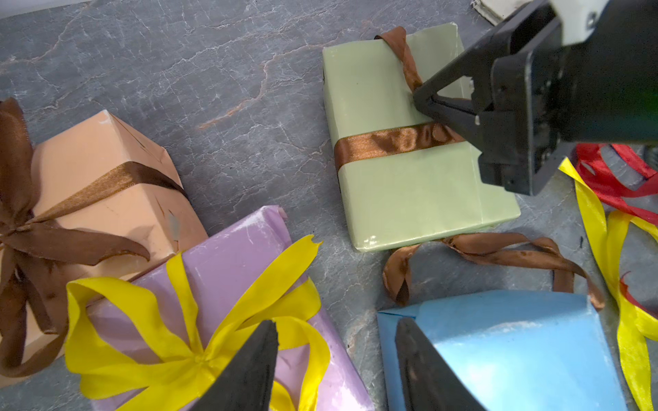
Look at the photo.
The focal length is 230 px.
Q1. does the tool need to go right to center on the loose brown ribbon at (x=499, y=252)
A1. Yes.

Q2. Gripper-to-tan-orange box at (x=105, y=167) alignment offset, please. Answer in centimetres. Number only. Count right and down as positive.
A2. [-16.6, -3.3]

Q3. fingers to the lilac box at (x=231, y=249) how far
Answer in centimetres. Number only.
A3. 8.7

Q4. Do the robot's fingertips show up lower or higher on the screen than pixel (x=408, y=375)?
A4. Higher.

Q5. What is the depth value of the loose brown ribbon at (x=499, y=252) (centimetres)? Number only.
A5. 23.3

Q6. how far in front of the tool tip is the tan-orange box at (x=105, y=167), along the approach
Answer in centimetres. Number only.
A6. 10.0

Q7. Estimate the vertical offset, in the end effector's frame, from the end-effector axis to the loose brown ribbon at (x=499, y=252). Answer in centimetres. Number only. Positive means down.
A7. 6.0

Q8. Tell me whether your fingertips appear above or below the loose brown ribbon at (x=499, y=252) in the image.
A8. Below.

